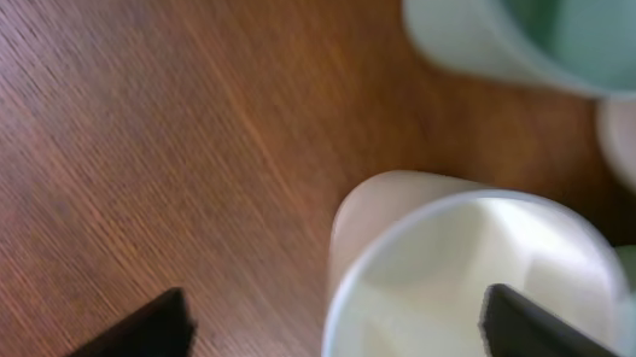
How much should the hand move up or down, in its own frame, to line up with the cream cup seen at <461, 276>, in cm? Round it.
The up/down move of the end effector in its own frame that lines it up with the cream cup seen at <461, 276> is 5 cm down.
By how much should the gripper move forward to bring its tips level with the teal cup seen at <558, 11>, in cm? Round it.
The teal cup seen at <558, 11> is 10 cm ahead.
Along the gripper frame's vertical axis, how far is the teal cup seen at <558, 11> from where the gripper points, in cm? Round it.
For the arm to point straight at the teal cup seen at <558, 11>, its up/down shift in the gripper's own frame is 6 cm up.
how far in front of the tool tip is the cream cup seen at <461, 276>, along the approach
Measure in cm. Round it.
6 cm more.
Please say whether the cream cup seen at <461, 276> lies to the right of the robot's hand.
Yes.
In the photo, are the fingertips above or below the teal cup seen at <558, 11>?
The fingertips appear below the teal cup seen at <558, 11> in the photo.
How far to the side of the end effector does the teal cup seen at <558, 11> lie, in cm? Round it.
That's 9 cm to the right.
